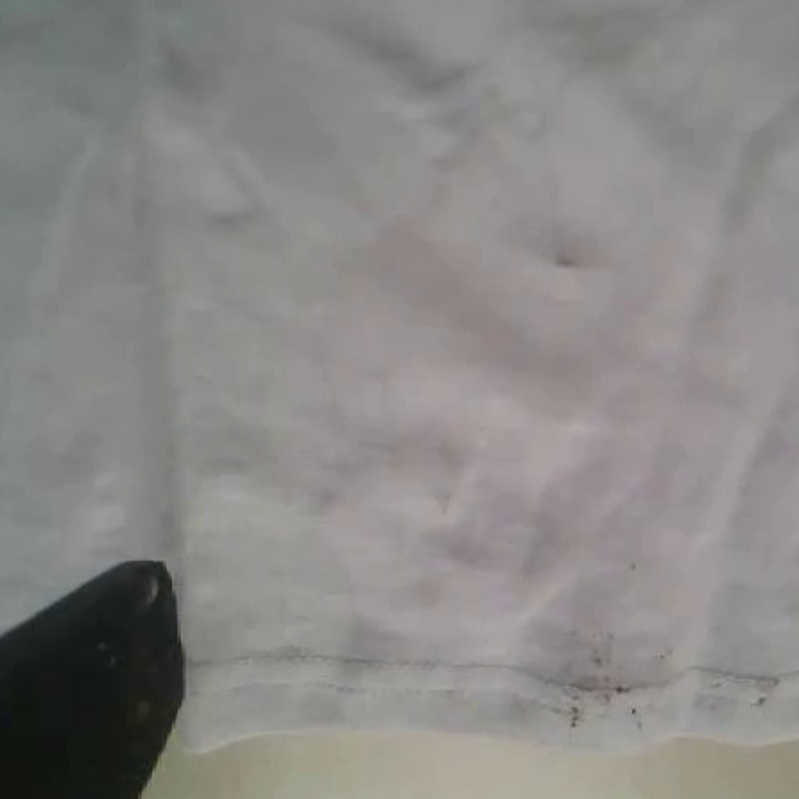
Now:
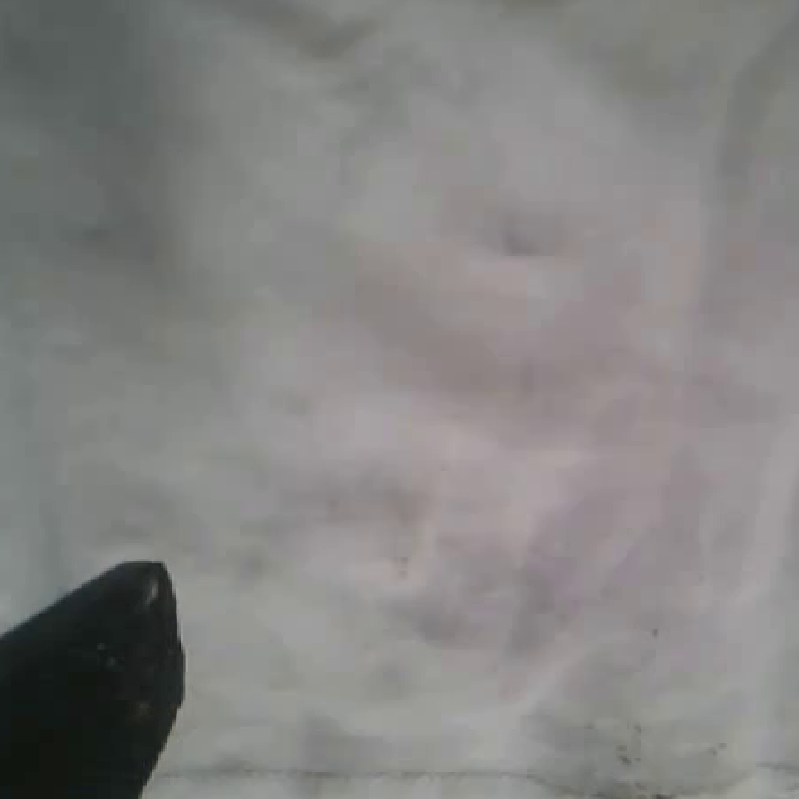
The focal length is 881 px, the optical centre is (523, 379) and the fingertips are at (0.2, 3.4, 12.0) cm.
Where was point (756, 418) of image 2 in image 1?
[729, 403]
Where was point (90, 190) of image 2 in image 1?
[227, 188]
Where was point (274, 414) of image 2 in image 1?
[356, 378]
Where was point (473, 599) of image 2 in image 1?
[495, 533]
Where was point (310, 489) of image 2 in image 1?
[378, 440]
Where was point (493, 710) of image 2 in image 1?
[500, 618]
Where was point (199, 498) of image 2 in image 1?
[289, 442]
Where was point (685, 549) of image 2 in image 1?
[661, 503]
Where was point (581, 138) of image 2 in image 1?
[625, 172]
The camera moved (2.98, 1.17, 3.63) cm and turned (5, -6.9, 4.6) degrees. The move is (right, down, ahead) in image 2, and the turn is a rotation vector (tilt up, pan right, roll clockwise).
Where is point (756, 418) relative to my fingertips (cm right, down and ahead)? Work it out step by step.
Same point in image 1: (729, 403)
Lens distortion: small
Corrected for the turn = (729, 403) rotated by (-5, 6.9, -4.6) degrees = (851, 461)
Shift in x = 851 - 756 = 95 px
Pixels from centre = 851 - 523 = 328 px
Depth = (focal length * move right - pixels from centre * move ahead) / shift = (881 * 2.98 - 328 * 3.63) / 95 = (2625.38 - 1190.64) / 95 = 1434.74 / 95 = 15.1 cm
Right of the camera = (x - centre x) * depth / focal length = (756 - 523) * 15.1 / 881 = 4.0 cm
Down from the camera = (y - centre y) * depth / focal length = (418 - 379) * 15.1 / 881 = 0.7 cm
Offset = (right, down, depth) - fingertips = (4.0, 0.7, 15.1) - (0.2, 3.4, 12.0) = (3.8, -2.7, 3.1) cm
Between the fingers? no
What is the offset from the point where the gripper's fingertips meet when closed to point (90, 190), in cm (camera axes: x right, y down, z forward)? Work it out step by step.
Same point in image 1: (227, 188)
Lens distortion: small
Corrected for the turn = (227, 188) rotated by (-5, 6.9, -4.6) degrees = (334, 291)
Shift in x = 334 - 90 = 244 px
Pixels from centre = 334 - 523 = -189 px
Depth = (focal length * move right - pixels from centre * move ahead) / shift = (881 * 2.98 - (-189) * 3.63) / 244 = (2625.38 - (-686.07)) / 244 = 3311.45 / 244 = 13.6 cm
Right of the camera = (x - centre x) * depth / focal length = (90 - 523) * 13.6 / 881 = -6.7 cm
Down from the camera = (y - centre y) * depth / focal length = (190 - 379) * 13.6 / 881 = -2.9 cm
Offset = (right, down, depth) - fingertips = (-6.7, -2.9, 13.6) - (0.2, 3.4, 12.0) = (-6.9, -6.3, 1.6) cm
Between the fingers? no
